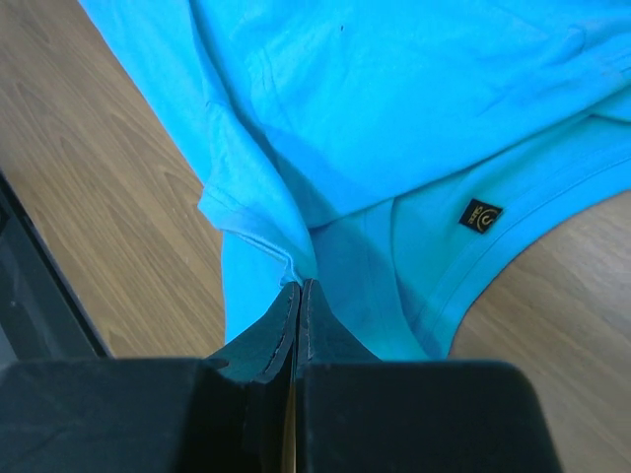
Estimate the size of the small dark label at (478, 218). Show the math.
True size: about 1.6 cm
Edge pixels: (472, 230), (487, 203)
Apparent size = sqrt((487 - 472)^2 + (230 - 203)^2) = 31 px
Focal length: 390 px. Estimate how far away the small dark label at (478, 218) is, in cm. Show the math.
Depth = focal length * true size / apparent size = 390 * 1.6 / 31 = 20.1 cm
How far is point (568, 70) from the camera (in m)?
0.179
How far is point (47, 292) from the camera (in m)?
0.441
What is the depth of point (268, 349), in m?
0.083
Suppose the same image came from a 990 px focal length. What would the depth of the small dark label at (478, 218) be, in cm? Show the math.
Depth = focal length * true size / apparent size = 990 * 1.6 / 31 = 51.1 cm
